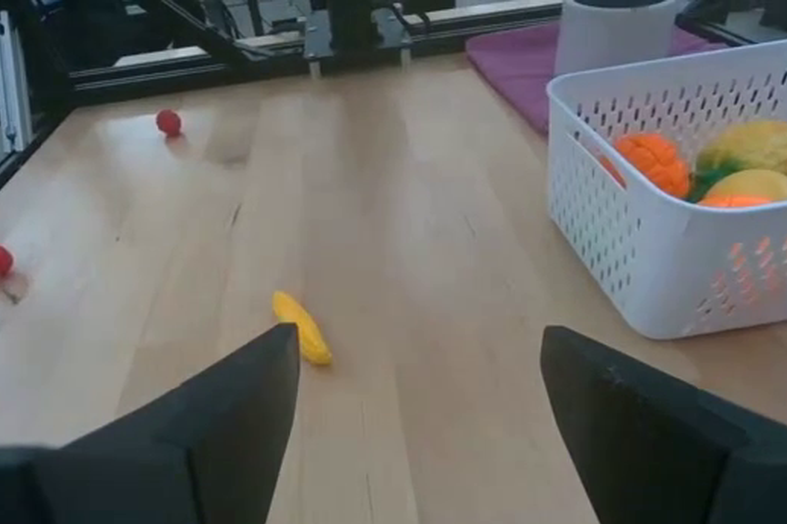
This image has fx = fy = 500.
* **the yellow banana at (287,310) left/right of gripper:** Left
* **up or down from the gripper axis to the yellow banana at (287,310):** Down
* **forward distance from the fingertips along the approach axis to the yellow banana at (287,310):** 15.5 centimeters
